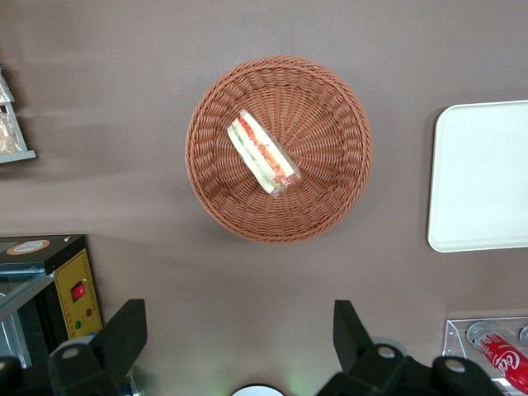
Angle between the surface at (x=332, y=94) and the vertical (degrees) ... 25
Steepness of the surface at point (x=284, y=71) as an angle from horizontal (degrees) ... 64
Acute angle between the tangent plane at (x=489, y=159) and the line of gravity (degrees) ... 90
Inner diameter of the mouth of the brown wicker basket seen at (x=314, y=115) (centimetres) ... 27.2
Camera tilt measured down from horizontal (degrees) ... 75
